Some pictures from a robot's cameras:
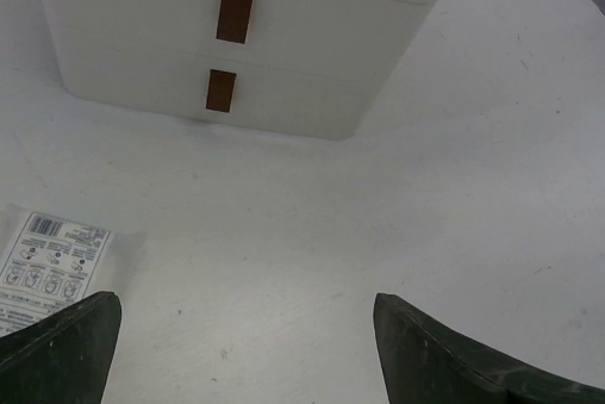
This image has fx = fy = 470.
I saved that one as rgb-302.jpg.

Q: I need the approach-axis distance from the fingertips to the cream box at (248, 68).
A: 0.254 meters
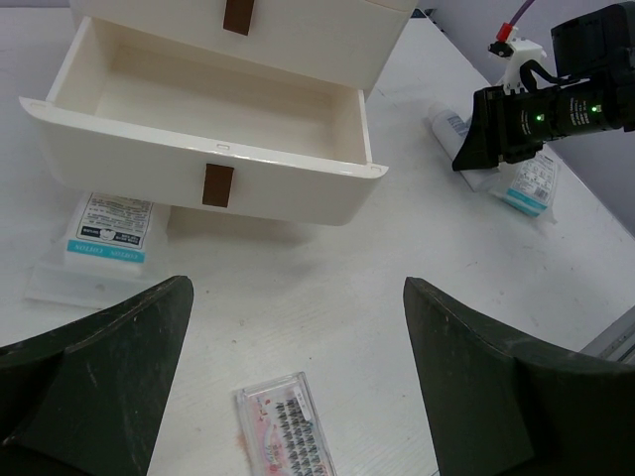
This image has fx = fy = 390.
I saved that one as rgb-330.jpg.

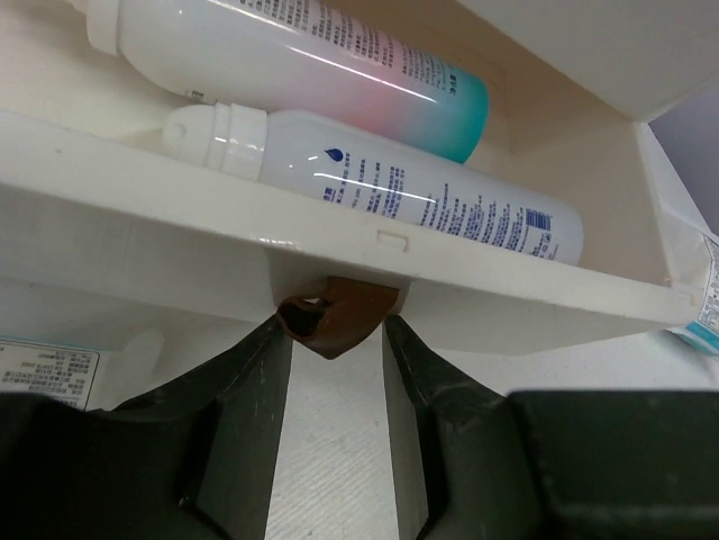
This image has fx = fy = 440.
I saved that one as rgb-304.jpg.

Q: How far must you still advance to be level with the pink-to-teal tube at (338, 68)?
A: 0.064 meters
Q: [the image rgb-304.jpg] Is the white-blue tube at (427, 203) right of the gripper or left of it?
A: Right
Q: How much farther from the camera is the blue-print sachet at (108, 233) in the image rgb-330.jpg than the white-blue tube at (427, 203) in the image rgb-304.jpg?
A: 0.192 meters
